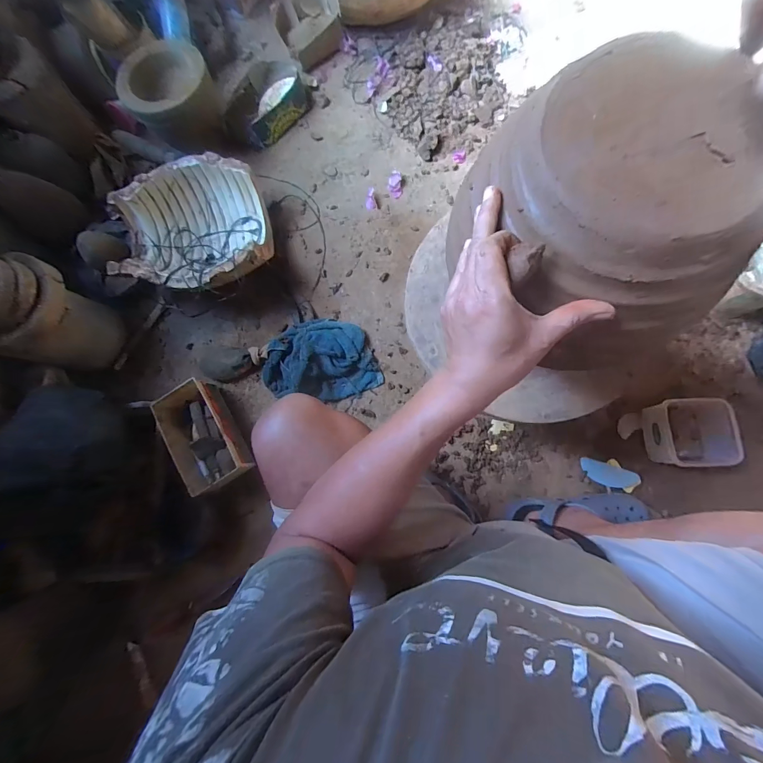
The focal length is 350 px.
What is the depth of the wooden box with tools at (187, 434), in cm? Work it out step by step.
Opposite edges: (177, 386), (227, 485)
Real size: about 25.9 cm
Size in pixels = sqrt((227 - 177)^2 + (485 - 386)^2) = 111 px
Depth = focal length * real size / size in pixels = 350 * 25.9 / 111 = 81.7 cm
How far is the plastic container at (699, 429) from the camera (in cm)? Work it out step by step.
Opposite edges: (642, 432), (740, 432)
Real size: about 20.6 cm
Size in pixels = 740 - 642 = 98 px
Depth = focal length * real size / size in pixels = 350 * 20.6 / 98 = 73.6 cm
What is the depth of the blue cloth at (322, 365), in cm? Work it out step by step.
Opposite edges: (261, 375), (384, 376)
Real size: about 29.7 cm
Size in pixels = sqrt((384 - 261)^2 + (376 - 375)^2) = 123 px
Depth = focal length * real size / size in pixels = 350 * 29.7 / 123 = 84.5 cm
